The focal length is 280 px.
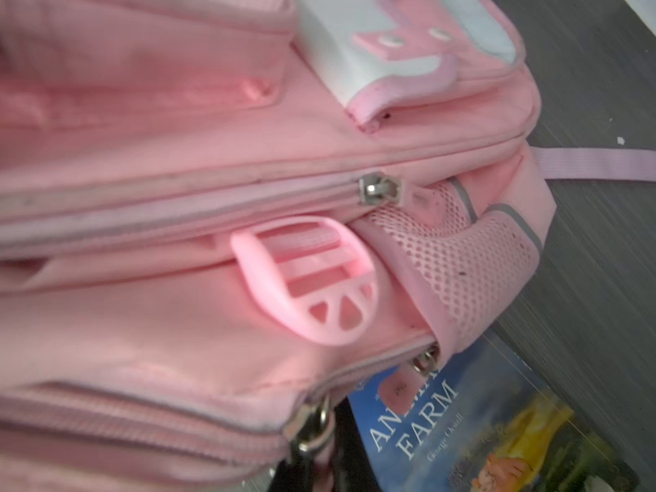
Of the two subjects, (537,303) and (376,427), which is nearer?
(376,427)

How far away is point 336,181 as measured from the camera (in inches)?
3.20

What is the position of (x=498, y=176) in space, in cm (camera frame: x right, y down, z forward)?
(9.4, -3.6, 15.5)

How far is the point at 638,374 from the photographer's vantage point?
0.220 m

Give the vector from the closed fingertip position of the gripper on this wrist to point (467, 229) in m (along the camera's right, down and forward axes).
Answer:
(0.061, -0.058, 0.023)

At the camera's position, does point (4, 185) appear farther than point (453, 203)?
No

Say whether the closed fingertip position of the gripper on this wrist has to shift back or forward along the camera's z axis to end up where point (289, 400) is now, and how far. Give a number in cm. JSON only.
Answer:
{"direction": "back", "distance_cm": 2.6}

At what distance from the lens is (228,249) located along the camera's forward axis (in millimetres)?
71

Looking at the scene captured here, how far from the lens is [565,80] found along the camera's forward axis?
256 mm

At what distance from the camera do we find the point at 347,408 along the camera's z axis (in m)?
0.081

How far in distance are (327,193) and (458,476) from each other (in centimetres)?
21.2

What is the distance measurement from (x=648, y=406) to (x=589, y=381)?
0.162 ft

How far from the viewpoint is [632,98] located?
0.259 metres

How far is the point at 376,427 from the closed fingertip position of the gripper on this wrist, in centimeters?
11.7

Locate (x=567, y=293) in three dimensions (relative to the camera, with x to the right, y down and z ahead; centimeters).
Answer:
(19.3, 3.6, 22.5)

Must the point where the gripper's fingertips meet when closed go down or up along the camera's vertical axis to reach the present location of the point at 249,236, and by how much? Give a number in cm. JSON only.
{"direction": "up", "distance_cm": 5.4}

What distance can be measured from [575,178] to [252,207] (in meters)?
0.291

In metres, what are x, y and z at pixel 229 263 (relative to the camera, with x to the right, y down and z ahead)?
(-0.026, 0.004, 0.073)

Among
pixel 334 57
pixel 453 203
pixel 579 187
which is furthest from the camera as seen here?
pixel 579 187

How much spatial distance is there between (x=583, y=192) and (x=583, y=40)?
0.143 metres

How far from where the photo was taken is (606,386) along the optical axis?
21.6 cm

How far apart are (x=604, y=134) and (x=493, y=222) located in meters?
0.227

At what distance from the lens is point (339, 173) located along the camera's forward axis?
0.082 m

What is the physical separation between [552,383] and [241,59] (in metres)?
0.281

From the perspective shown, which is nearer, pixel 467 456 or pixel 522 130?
pixel 522 130

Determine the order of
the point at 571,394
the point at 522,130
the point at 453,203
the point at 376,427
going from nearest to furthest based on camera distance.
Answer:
1. the point at 453,203
2. the point at 522,130
3. the point at 376,427
4. the point at 571,394

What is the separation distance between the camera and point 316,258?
75 mm
